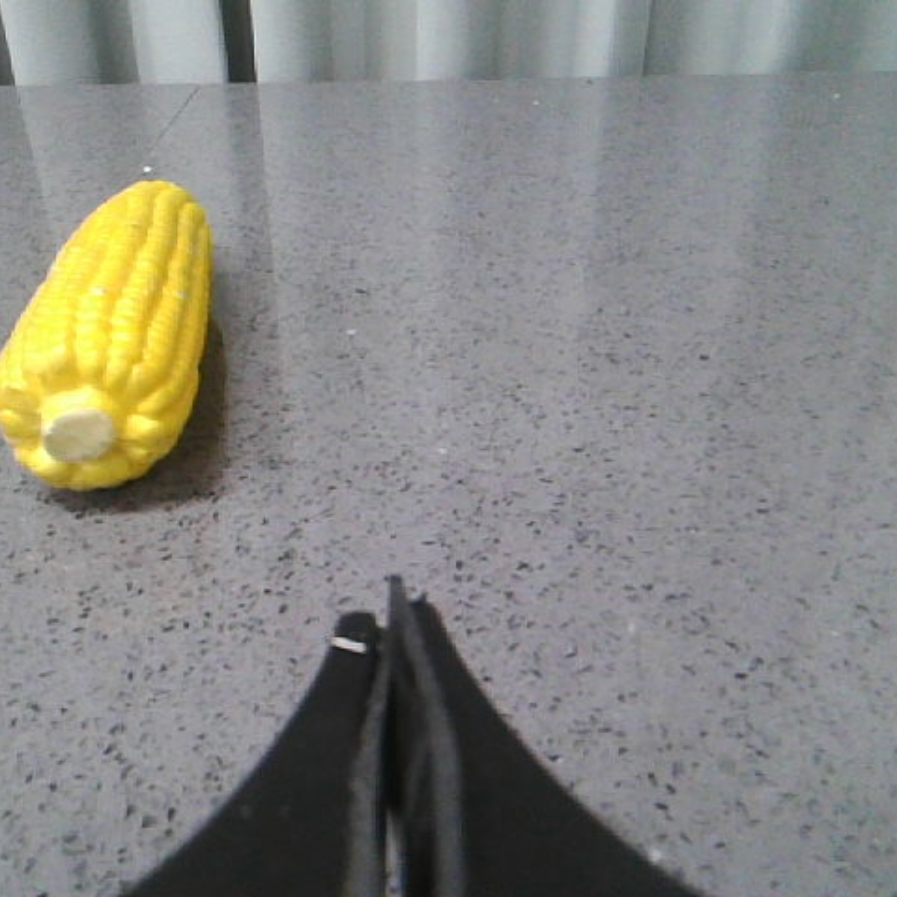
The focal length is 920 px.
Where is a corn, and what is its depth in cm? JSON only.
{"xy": [96, 365], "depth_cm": 22.0}
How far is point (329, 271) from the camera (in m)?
0.370
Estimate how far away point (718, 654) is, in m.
0.194
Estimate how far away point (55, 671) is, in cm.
19.3
